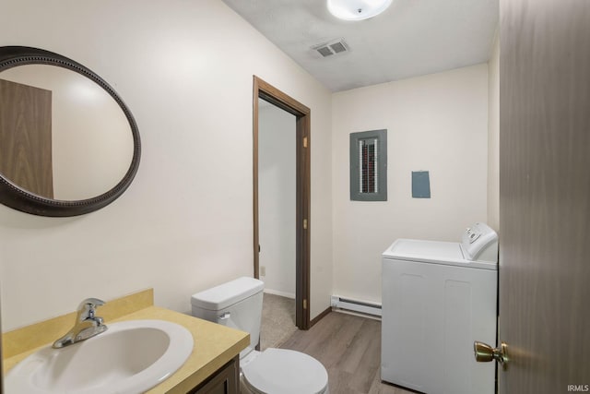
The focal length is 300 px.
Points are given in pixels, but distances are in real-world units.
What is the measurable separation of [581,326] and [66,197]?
1.38 metres

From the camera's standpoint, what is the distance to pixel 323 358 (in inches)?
90.4

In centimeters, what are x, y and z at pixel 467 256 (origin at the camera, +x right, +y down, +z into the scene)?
(112, 38, 191)

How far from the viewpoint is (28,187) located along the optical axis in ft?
3.17

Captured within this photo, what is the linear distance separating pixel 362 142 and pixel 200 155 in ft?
6.42

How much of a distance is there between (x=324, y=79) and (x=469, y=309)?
2.27 metres

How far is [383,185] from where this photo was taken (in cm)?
297

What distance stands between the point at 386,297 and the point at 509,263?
4.56 ft

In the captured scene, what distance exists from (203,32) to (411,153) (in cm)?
209

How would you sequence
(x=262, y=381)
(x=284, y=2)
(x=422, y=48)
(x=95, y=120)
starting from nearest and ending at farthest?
(x=95, y=120) → (x=262, y=381) → (x=284, y=2) → (x=422, y=48)

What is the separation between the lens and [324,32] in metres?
2.06

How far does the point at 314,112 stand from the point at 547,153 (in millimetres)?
2523

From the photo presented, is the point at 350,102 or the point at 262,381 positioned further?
the point at 350,102

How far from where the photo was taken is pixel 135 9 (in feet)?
4.26

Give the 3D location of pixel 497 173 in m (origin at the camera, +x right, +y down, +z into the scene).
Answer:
(1.42, -0.16, 2.08)

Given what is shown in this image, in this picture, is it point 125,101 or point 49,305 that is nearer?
point 49,305

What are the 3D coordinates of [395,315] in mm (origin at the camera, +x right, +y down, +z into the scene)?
(678, 800, 2004)

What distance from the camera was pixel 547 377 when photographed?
468mm

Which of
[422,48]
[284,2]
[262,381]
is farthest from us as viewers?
[422,48]

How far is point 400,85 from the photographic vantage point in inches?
114

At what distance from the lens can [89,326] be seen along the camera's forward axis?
103 centimetres

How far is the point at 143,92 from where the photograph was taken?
1.33 metres

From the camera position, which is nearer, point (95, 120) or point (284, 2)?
point (95, 120)
